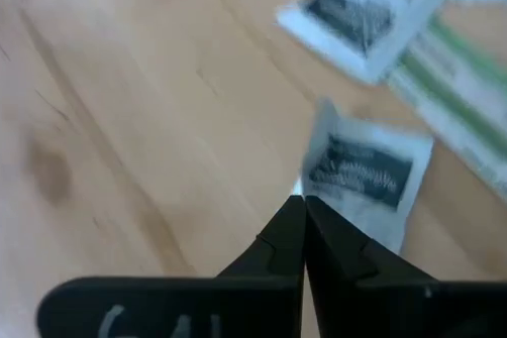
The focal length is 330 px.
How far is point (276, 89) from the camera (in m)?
0.13
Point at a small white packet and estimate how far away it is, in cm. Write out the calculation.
Location: (368, 159)
Endpoints: (305, 155), (415, 195)
Size in pixels = √((415 - 305)² + (195 - 155)²) = 117 px
Actual size ≈ 4.2 cm
Distance = focal length · actual size / size in pixels = 330 · 4.2 / 117 = 11.8 cm
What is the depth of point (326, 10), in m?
0.14
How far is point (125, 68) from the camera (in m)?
0.15
